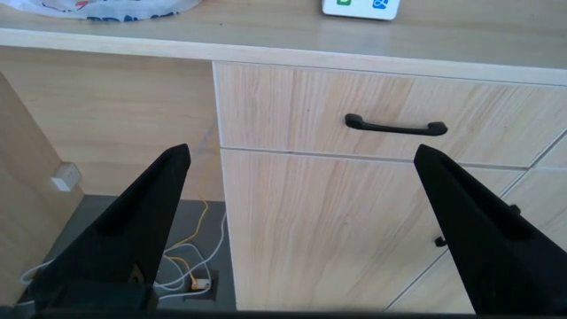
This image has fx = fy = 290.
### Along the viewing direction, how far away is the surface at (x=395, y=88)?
about 32.4cm

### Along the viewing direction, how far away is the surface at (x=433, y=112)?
about 34.7cm

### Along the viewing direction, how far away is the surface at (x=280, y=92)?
about 32.9cm

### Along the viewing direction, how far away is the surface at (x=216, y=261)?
about 115.7cm

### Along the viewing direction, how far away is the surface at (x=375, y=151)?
about 39.3cm

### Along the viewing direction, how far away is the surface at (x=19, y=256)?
about 101.0cm

